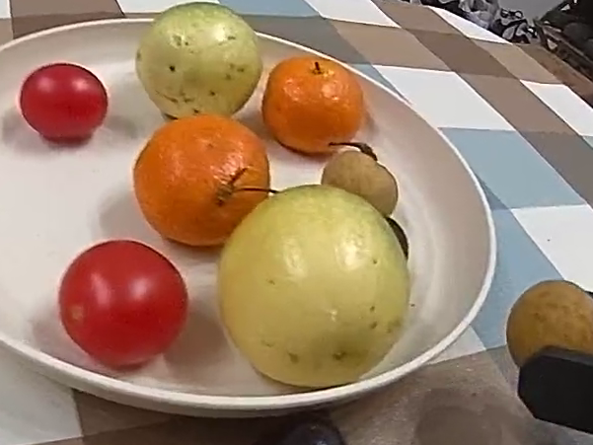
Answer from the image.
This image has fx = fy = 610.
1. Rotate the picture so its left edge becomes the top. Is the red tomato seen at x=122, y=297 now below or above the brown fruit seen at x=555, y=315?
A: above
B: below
A
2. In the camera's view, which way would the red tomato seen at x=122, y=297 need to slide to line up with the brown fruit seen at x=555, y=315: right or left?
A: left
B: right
B
